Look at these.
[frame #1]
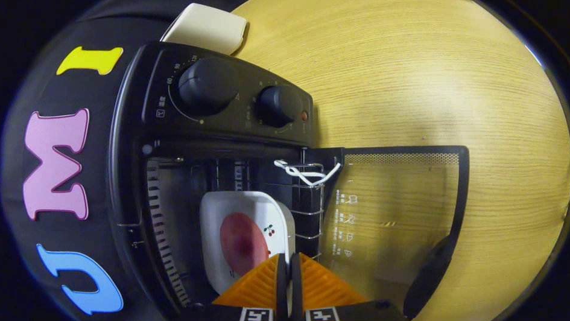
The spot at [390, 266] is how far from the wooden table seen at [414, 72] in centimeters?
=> 24.3
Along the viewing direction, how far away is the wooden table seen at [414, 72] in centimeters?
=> 15.8
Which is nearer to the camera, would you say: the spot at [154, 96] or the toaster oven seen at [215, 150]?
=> spot at [154, 96]
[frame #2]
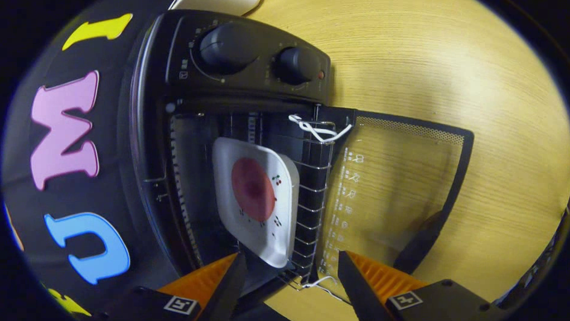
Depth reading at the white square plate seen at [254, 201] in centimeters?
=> 21.3
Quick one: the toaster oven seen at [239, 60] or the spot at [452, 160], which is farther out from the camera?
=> spot at [452, 160]
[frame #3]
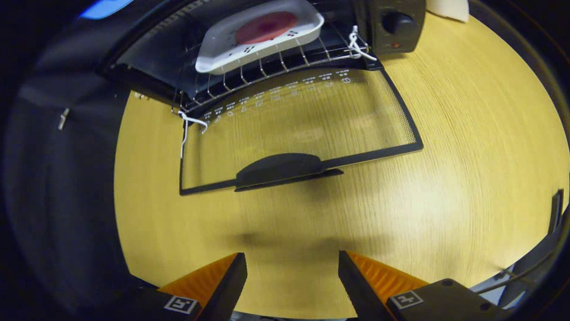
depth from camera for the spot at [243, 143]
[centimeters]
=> 25.4
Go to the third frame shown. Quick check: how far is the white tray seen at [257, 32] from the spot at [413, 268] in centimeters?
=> 35.2
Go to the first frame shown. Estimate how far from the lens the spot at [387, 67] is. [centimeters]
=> 17.6
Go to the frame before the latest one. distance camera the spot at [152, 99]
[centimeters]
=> 9.2
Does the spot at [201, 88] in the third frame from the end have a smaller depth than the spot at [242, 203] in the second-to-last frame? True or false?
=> True.
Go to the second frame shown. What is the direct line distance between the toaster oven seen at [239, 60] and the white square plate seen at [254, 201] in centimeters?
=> 16.4
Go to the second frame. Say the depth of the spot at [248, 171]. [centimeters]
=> 21.0
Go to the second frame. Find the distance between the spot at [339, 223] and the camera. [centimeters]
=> 24.1
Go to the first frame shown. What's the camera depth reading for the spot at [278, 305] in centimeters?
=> 7.0
